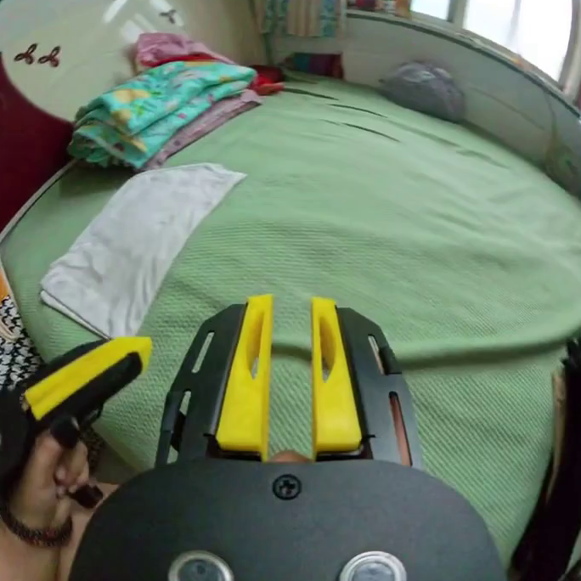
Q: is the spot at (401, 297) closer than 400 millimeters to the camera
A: Yes.
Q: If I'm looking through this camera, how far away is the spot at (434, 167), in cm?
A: I'd say 44.0 centimeters.
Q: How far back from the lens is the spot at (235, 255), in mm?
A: Its depth is about 286 millimeters.
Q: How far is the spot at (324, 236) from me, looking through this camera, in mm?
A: It's 300 millimeters away.
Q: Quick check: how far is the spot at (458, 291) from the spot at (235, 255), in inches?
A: It comes to 11.4 inches.
